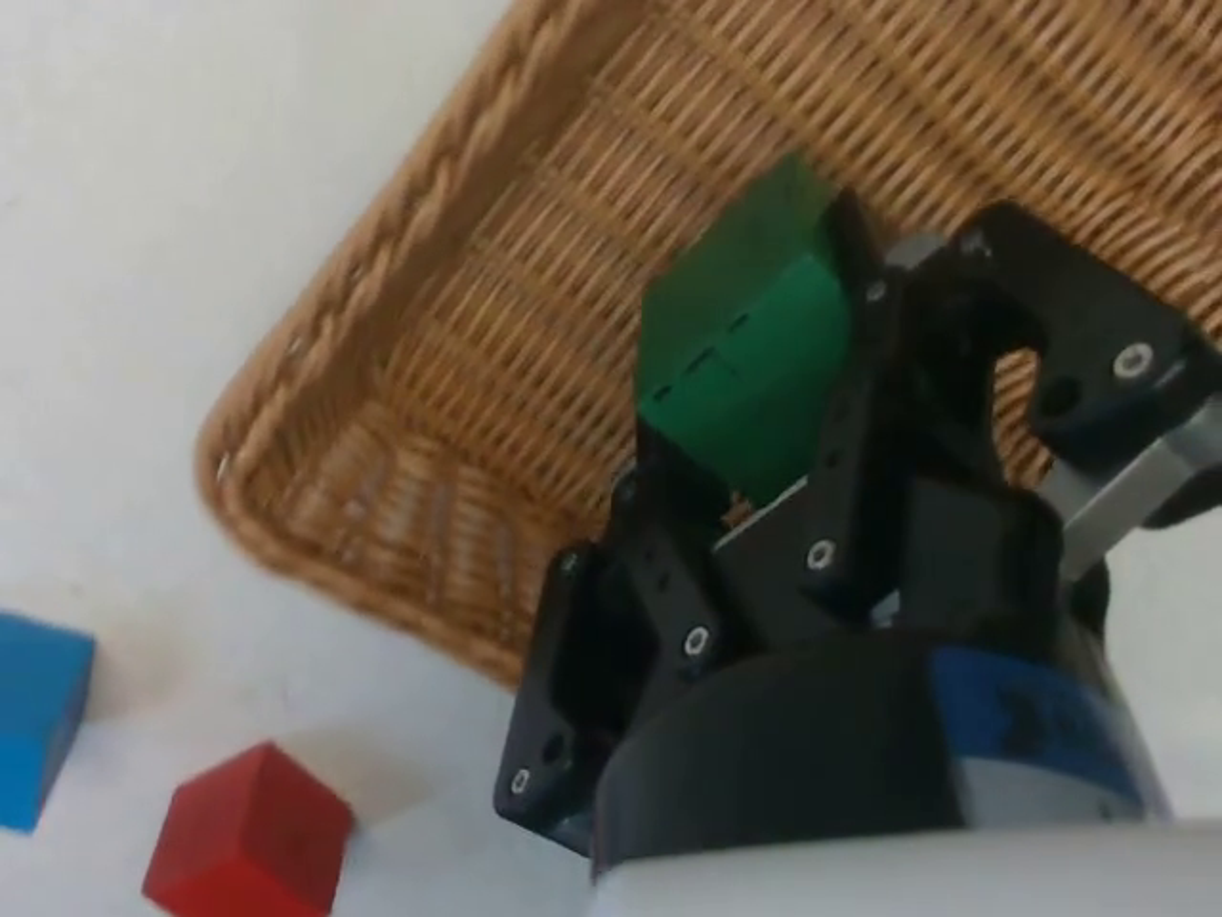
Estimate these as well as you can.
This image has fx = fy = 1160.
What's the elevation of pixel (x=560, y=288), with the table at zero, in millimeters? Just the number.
16

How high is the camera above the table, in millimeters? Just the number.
306

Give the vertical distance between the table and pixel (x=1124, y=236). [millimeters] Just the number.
15

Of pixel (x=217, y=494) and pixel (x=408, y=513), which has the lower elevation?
pixel (x=408, y=513)

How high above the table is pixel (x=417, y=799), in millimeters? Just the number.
0

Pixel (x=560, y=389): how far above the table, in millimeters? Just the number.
16

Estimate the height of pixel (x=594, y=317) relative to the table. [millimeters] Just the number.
16

